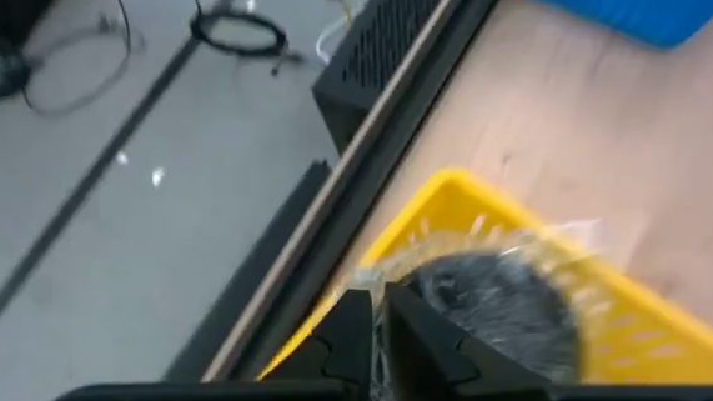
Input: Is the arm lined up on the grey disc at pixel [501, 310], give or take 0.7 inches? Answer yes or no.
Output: no
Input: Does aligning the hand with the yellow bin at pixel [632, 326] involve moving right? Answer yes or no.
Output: yes
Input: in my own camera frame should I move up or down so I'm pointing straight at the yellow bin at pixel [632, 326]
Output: down
